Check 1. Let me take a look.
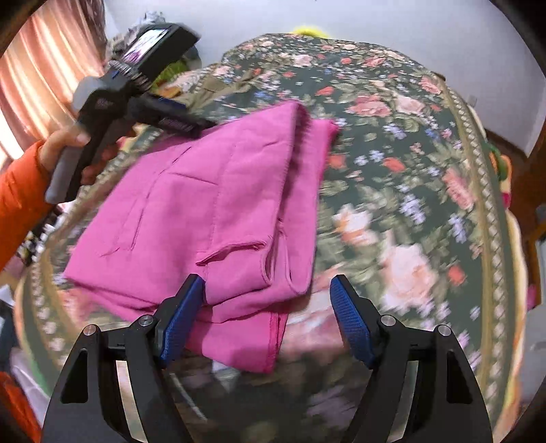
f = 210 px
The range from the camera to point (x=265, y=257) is eleven centimetres.
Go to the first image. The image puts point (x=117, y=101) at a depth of twelve centimetres.
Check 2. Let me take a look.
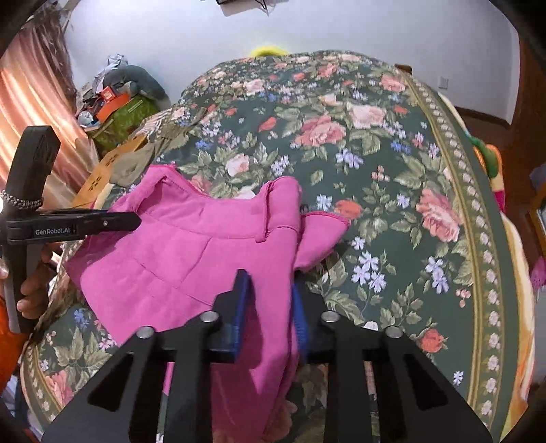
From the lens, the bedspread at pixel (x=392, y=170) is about eighteen centimetres away.
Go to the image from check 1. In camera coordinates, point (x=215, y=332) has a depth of ten centimetres.
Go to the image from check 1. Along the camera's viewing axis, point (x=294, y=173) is sixteen centimetres out.
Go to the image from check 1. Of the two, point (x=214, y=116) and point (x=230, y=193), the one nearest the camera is point (x=230, y=193).
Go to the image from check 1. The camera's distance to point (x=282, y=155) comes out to fourteen centimetres.
